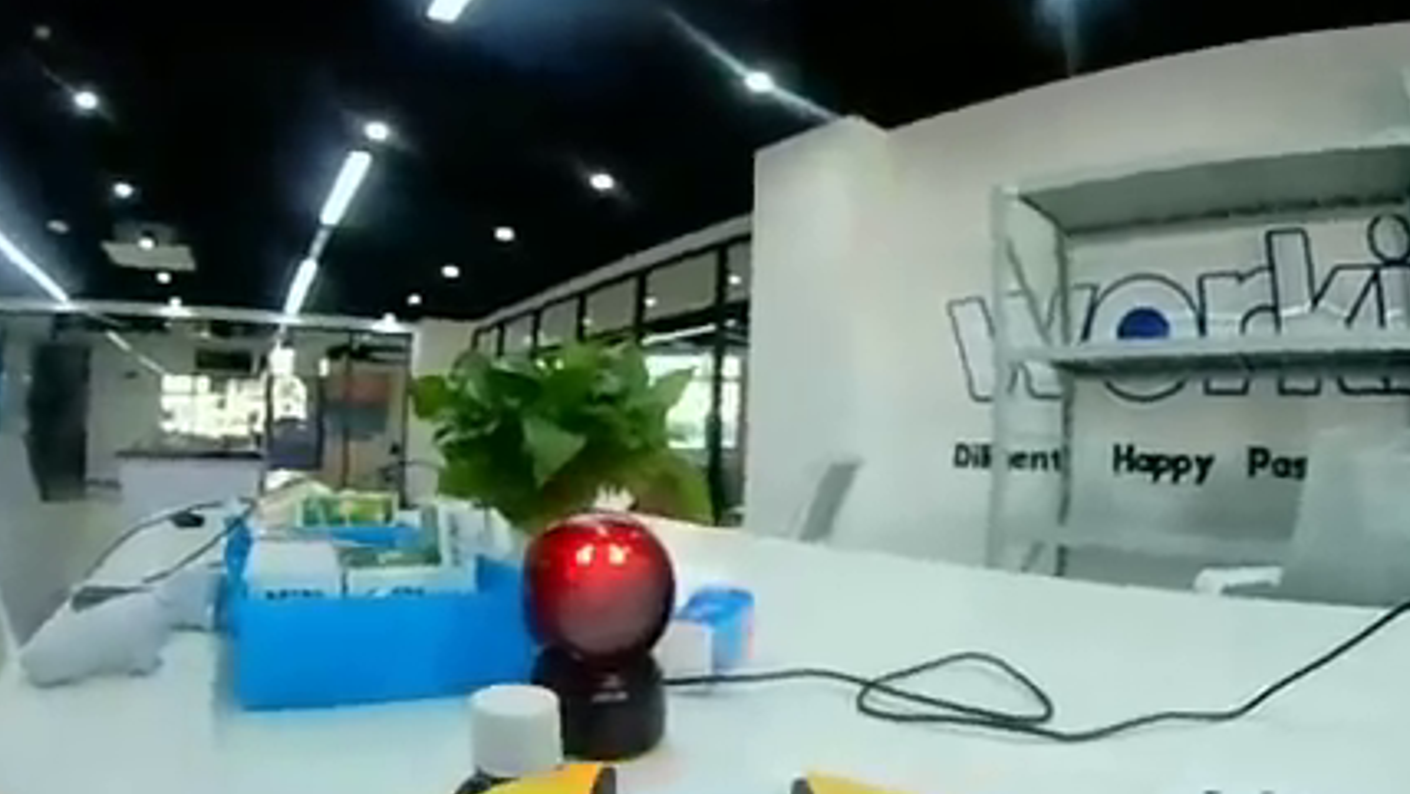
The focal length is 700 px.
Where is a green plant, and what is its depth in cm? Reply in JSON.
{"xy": [545, 429], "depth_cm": 70.1}
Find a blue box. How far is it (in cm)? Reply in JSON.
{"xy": [406, 644], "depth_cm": 41.5}
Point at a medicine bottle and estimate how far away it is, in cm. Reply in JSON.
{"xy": [515, 719], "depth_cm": 18.7}
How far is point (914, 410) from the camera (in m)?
2.89
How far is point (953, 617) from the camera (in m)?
0.70
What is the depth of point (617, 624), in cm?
36.4
